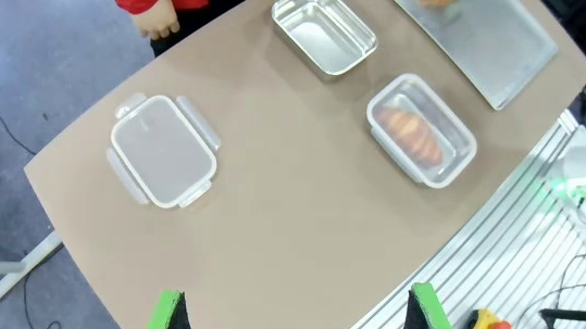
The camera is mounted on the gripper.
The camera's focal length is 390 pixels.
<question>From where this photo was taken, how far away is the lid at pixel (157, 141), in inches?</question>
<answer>Estimated at 25.6 in.</answer>
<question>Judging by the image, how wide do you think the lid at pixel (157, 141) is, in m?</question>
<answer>Looks like 0.135 m.</answer>
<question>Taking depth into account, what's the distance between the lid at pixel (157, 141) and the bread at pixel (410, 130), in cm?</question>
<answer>I get 44.2 cm.</answer>
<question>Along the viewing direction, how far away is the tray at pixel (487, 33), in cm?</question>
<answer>I'd estimate 76.3 cm.</answer>
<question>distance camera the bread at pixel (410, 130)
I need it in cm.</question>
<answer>About 66.8 cm from the camera.</answer>
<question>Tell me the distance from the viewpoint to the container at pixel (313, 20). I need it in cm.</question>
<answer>72.4 cm.</answer>
